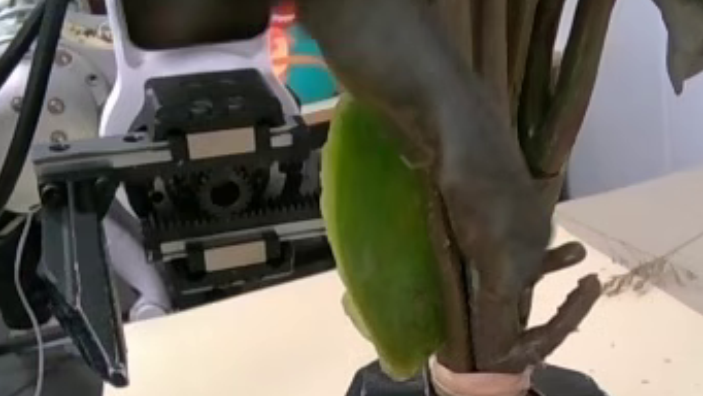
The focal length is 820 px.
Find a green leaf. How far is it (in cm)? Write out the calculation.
Location: (376, 199)
Edges: (361, 105), (399, 377)
Span in pixels = √((399 - 361)² + (377 - 105)²) = 275 px
Real span ≈ 2.5 cm
Depth = focal length × real span / span in pixels = 820 × 2.5 / 275 = 7.5 cm
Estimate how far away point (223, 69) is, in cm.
23.7
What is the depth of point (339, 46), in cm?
6.2
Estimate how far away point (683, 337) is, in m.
0.513
